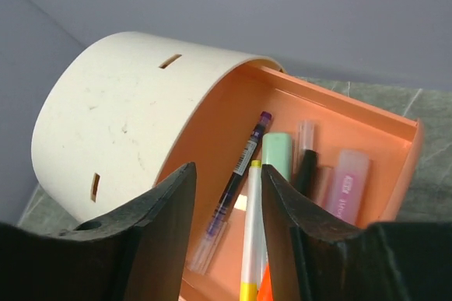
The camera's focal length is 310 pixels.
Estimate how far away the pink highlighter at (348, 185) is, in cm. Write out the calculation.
Actual span ~ 2.1 cm
Endpoints: (332, 182), (362, 189)
Span in pixels = sqrt((362 - 332)**2 + (189 - 182)**2) = 31 px
Distance from the camera = focal length * actual span / span in pixels = 310 * 2.1 / 31 = 21.0 cm
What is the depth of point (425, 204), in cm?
35.3
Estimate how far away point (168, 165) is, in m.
0.207
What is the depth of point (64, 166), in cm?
25.2
